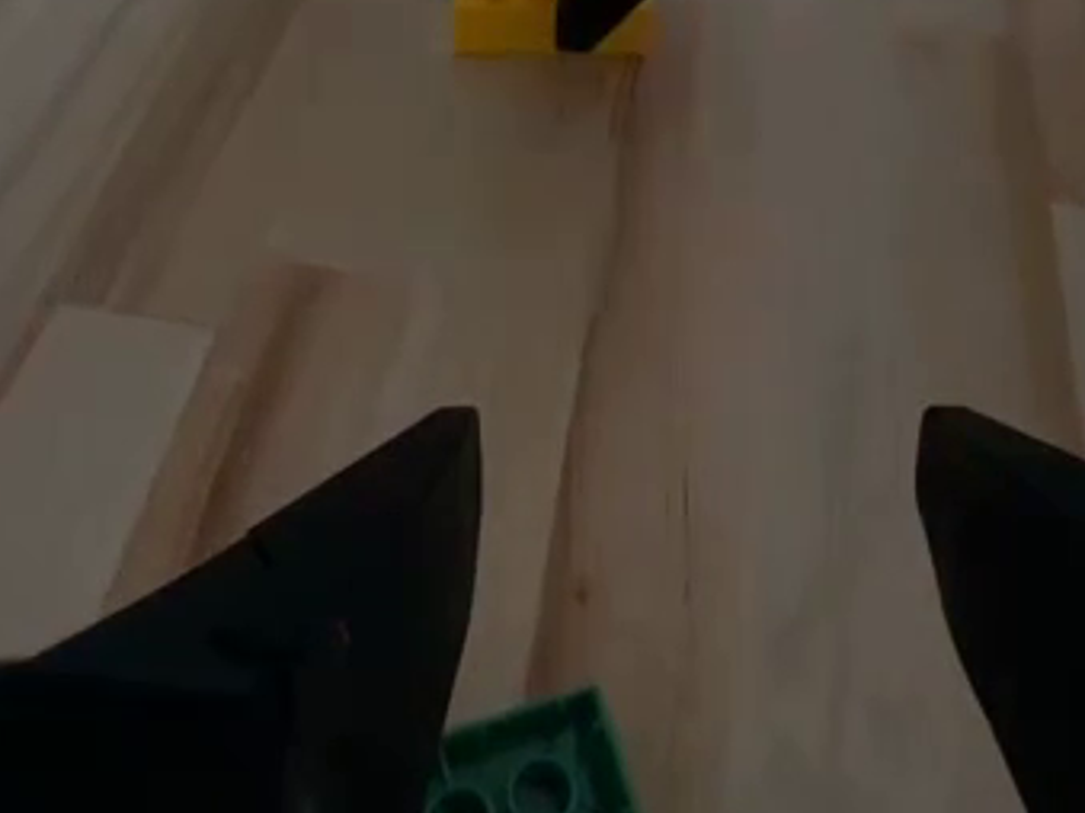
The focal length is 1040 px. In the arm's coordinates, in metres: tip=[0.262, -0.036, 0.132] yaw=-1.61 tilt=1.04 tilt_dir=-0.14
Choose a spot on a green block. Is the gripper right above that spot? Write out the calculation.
Green block: pixel (532, 788)
Spot straight below the gripper: (573, 757)
Offset right in the image ~ -0.008 m
Offset up in the image ~ -0.005 m
Image right, in the arm's axes = (cos(yaw), sin(yaw)) = (cos(-1.61), sin(-1.61)) = (-0.039, -0.999)
Image up, in the arm's axes = (-sin(yaw), cos(yaw)) = (0.999, -0.039)
Move = offset right * image right + offset up * image up = -0.008 * (-0.039, -0.999) + (-0.005) * (0.999, -0.039) = (-0.005, 0.008) m
Target = tip + move = (0.262, -0.036) + (-0.005, 0.008) = (0.257, -0.028) m
Length of the move = sqrt((-0.005)**2 + 0.008**2) = 0.009 m
Lined up (within 0.02 m)? 0.009 < 0.02, so yes
